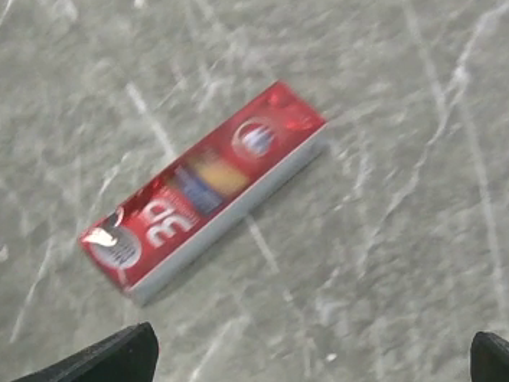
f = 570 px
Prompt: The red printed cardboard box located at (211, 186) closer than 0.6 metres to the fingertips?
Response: yes

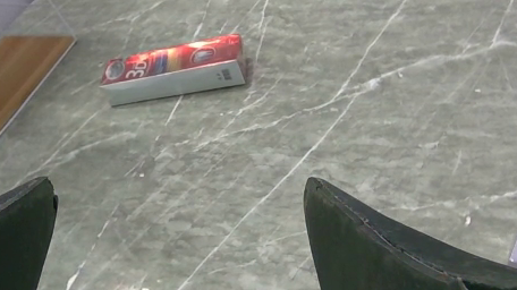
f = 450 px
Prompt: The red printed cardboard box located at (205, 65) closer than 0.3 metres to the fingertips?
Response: no

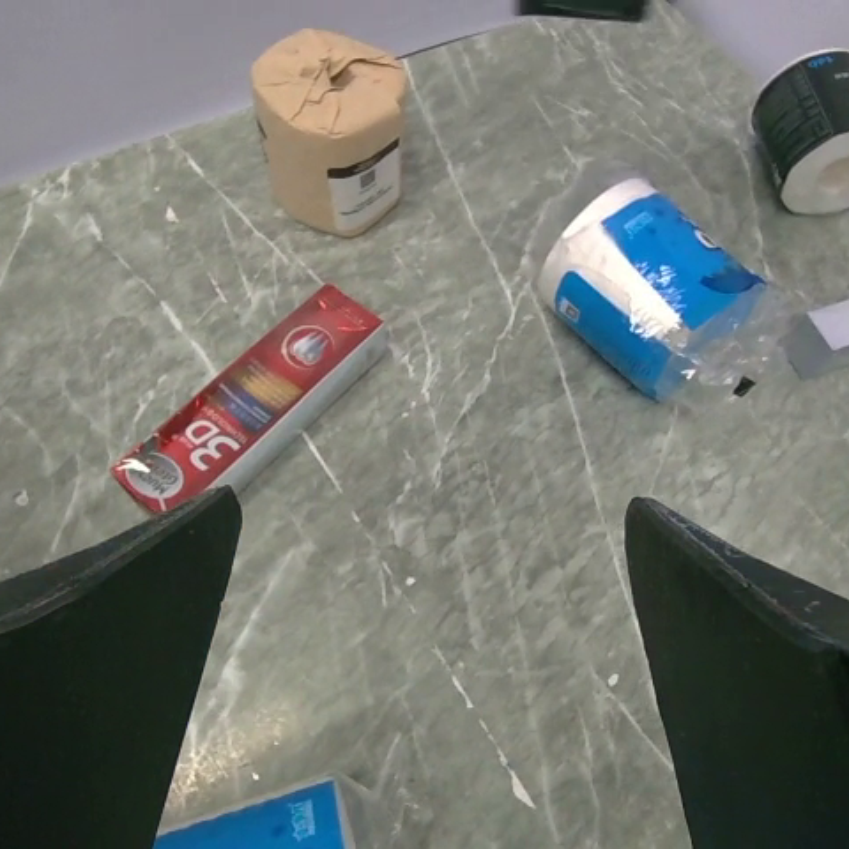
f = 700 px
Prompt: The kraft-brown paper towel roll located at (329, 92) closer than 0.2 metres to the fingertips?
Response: no

